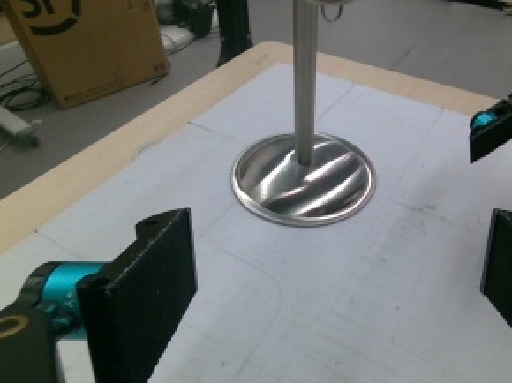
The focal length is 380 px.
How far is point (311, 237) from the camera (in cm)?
33.9
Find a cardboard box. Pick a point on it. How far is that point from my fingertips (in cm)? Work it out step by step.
Where the fingertips would meet: pixel (334, 237), depth: about 11.4 cm
Cardboard box: pixel (90, 39), depth: about 153.5 cm
Ahead = object depth - fingertip depth = 153.5 - 11.4 = 142.1 cm
Right of the fingertips: about -86.2 cm
Down from the fingertips: about -70.3 cm
Total distance = sqrt(ahead^2 + right^2 + down^2) = sqrt(142.1^2 + (-86.2)^2 + (-70.3)^2) = 180.5 cm
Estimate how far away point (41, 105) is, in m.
1.645
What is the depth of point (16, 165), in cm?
136.6
